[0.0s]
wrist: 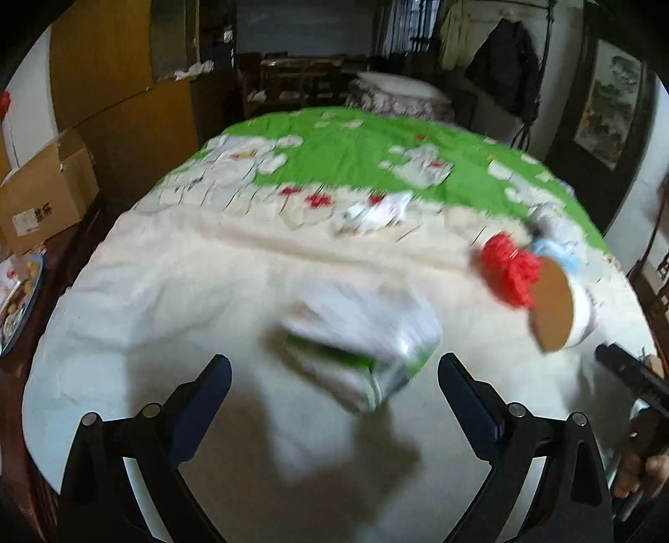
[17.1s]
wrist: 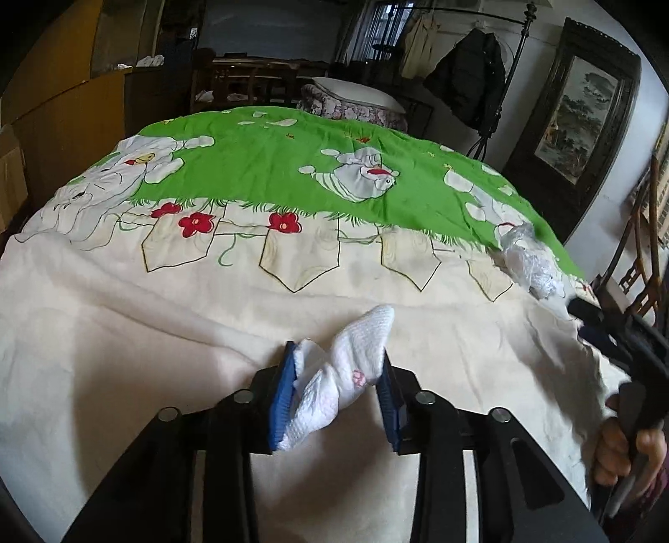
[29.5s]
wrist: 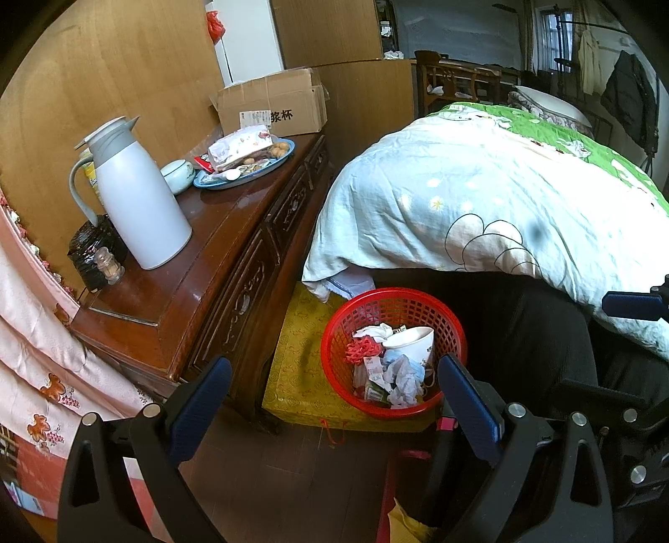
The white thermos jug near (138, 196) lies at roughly 13.1 in from the camera.
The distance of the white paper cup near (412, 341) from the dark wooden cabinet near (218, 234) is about 16.2 in.
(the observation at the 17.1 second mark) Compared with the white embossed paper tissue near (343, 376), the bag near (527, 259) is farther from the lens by 4.0 in.
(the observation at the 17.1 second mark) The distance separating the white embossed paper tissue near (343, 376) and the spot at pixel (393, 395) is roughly 1.1 in.
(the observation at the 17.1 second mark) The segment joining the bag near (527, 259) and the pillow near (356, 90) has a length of 76.7 in.
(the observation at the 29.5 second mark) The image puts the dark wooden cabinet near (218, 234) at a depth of 17.9 in.
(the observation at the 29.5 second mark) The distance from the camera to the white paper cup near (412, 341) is 16.7 in.
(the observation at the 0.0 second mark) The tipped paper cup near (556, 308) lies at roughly 6.2 in from the camera.
